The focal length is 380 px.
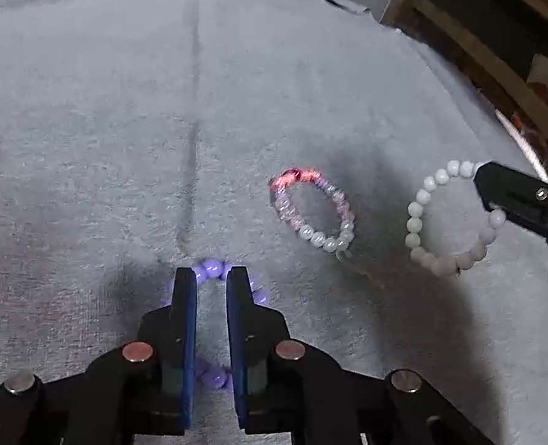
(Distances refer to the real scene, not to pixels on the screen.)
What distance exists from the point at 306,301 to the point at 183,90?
16.5cm

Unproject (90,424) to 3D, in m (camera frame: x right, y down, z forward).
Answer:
(-0.030, 0.037, 0.054)

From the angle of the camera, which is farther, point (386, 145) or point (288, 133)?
point (386, 145)

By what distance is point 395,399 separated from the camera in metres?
0.068

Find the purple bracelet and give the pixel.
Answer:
[213, 270]

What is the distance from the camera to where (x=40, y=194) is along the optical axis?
0.163 m

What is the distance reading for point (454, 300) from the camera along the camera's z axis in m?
0.220

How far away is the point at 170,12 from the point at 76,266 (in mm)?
292

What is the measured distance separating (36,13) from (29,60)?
94 mm

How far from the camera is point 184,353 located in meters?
0.080

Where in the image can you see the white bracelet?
(452, 218)

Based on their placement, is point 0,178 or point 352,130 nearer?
point 0,178

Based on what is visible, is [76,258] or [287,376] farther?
[76,258]

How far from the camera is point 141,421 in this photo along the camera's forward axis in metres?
0.066

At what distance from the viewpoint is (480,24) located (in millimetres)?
793

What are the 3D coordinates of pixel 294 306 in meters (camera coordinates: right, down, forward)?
(0.010, 0.040, 0.176)

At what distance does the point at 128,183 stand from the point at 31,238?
59 mm

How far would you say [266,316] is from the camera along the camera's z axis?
97 mm

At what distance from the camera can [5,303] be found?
12.8cm
